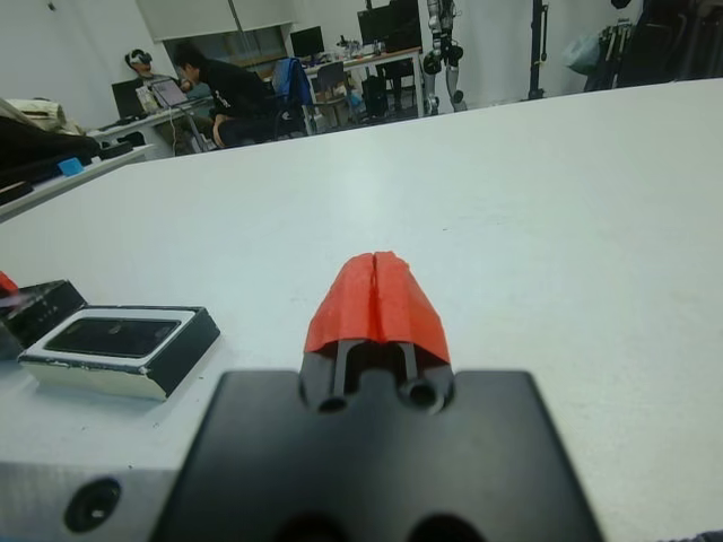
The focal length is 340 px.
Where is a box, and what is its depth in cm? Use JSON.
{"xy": [96, 370], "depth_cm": 17.1}
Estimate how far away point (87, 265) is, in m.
0.34
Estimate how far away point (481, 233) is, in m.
0.25
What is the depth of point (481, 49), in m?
2.59
